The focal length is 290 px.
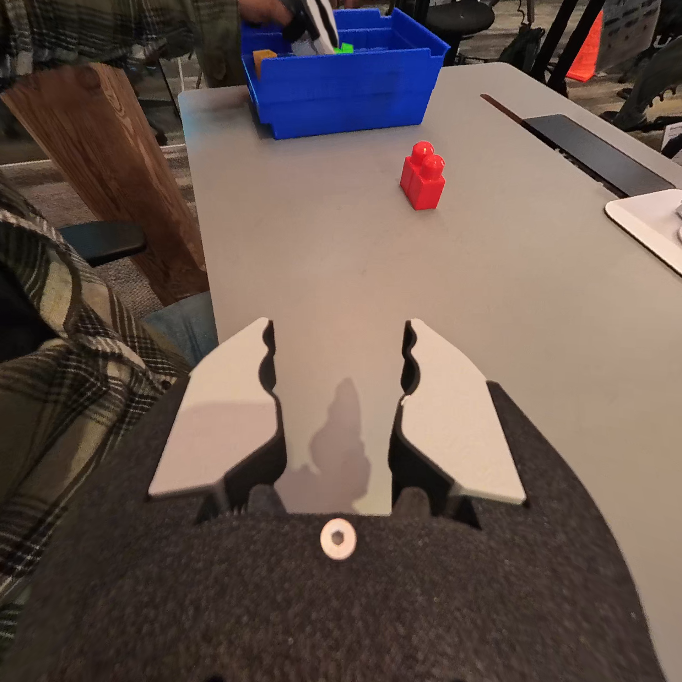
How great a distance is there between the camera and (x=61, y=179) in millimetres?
1616

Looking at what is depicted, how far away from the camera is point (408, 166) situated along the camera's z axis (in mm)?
380

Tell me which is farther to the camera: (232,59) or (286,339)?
(232,59)

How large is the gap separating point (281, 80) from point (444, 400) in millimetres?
505

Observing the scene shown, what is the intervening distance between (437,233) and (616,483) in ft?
0.98

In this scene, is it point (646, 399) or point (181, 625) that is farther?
point (646, 399)

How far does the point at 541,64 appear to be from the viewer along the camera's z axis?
1945 millimetres

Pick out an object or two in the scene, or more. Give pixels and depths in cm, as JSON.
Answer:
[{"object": "grey table", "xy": [332, 258], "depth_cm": 33.5}, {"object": "red two-stud block", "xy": [423, 177], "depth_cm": 36.0}]

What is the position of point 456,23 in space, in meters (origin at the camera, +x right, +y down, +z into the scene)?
(0.706, -1.935, 1.742)

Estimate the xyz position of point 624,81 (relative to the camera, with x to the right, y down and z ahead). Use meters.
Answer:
(2.694, -2.461, 2.714)

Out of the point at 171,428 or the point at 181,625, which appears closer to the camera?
the point at 181,625

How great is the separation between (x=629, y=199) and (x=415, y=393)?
55.5cm

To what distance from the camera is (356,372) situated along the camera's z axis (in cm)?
26.2

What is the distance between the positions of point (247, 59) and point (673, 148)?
124.2cm

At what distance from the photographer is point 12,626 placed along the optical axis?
0.543 feet

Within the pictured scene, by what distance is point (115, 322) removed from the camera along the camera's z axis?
10.81 inches

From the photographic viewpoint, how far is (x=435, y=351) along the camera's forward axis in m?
0.10

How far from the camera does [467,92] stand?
0.59 meters
